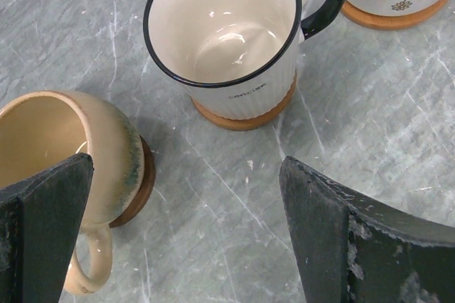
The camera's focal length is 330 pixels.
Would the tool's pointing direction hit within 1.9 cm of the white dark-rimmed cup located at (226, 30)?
No
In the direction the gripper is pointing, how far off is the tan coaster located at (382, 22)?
13.9 cm
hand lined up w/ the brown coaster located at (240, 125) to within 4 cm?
No
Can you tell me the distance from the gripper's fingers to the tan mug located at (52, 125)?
14.7 cm
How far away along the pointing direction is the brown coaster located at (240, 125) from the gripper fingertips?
8.3 cm
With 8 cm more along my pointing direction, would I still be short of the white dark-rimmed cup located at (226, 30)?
Yes
